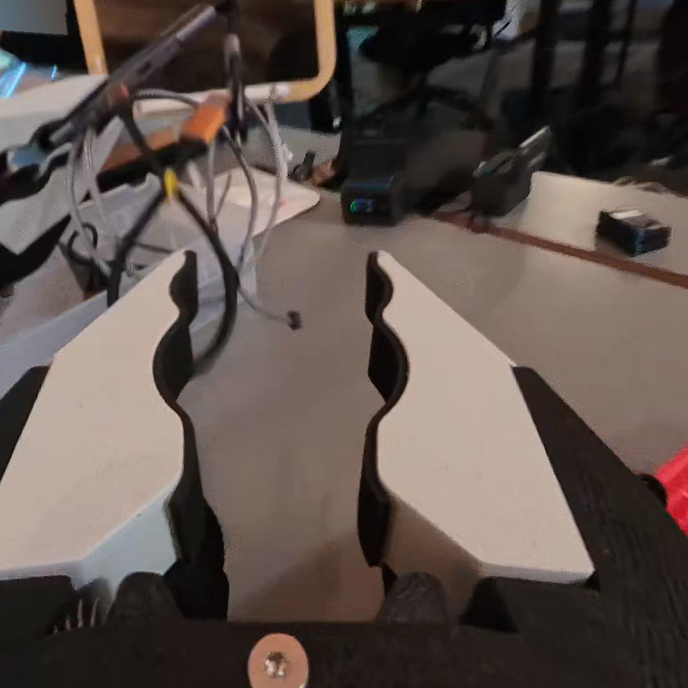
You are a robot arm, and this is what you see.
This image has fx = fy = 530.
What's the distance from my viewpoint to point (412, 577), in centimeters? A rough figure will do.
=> 7 centimeters
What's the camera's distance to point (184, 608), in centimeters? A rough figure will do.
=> 33 centimeters
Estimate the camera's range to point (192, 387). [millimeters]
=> 481 millimeters
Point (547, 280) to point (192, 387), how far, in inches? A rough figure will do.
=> 14 inches
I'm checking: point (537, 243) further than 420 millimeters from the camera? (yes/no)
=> Yes
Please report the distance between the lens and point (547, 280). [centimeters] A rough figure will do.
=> 55 centimeters
